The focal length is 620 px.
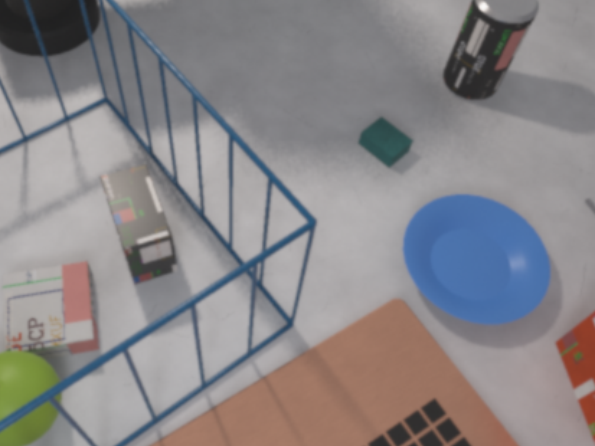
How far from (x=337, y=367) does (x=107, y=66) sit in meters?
0.440

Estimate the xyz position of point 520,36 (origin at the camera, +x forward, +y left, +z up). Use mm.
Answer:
(666, -232, 194)

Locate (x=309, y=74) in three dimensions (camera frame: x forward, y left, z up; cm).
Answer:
(74.4, -1.3, 17.6)

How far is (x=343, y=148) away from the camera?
69.0cm

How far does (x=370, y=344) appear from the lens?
1.840ft

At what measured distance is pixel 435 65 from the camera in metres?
0.770

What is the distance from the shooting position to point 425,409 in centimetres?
53.4

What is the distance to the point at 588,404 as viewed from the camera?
1.800 ft

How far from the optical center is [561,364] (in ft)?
1.906

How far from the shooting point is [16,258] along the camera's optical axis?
0.585 metres

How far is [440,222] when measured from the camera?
0.639 m

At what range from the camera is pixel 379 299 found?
1.962ft

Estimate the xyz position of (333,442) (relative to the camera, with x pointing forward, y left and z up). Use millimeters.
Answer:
(513, -30, -181)
